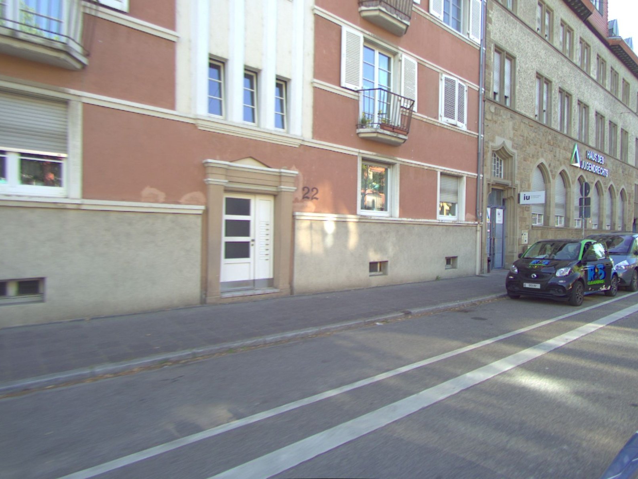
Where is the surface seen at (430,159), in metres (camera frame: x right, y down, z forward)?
(3.52, -2.43, 12.42)

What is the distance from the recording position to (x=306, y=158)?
9.41m

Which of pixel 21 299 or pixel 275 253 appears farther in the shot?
pixel 275 253

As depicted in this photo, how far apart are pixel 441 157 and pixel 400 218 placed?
2927mm

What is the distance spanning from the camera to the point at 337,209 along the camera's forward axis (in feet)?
33.2

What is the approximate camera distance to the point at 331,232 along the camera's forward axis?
9.92 metres

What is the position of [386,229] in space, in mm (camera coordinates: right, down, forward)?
(1934, -281, 11195)

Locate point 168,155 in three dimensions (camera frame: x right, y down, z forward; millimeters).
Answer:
(-2808, -1508, 7487)

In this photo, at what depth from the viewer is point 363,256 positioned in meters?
10.6

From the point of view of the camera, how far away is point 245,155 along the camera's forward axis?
845 cm

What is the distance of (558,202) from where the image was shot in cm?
1947

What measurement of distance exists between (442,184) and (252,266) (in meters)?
7.46

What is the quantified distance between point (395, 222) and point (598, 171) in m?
18.3

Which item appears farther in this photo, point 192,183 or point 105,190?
point 192,183

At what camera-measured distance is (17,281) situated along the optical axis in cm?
626

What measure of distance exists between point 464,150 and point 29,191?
1229 cm

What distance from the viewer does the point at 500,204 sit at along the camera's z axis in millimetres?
16151

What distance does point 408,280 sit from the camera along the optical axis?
11.8 m

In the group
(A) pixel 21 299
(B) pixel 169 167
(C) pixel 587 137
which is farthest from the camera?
(C) pixel 587 137

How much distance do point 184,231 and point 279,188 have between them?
2338mm

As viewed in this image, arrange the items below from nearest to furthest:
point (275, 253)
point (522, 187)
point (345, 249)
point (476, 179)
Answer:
1. point (275, 253)
2. point (345, 249)
3. point (476, 179)
4. point (522, 187)

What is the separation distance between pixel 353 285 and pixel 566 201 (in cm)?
1588

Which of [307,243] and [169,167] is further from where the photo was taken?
[307,243]
